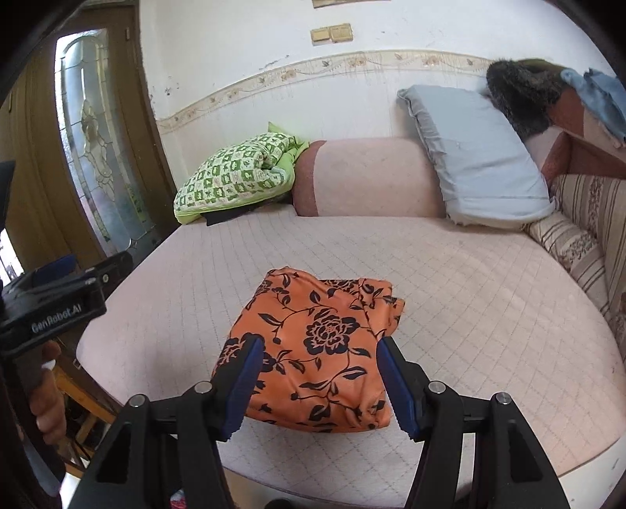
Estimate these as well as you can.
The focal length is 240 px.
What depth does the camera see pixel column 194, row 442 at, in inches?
around 2.0 in
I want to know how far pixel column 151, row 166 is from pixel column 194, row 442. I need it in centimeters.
around 150.1 cm
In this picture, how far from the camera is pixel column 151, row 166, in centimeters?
around 104.4 cm
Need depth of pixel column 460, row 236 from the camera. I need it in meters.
around 0.561 m
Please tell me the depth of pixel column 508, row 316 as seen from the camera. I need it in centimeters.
around 33.3 cm
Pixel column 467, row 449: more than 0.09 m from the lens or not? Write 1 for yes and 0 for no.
1
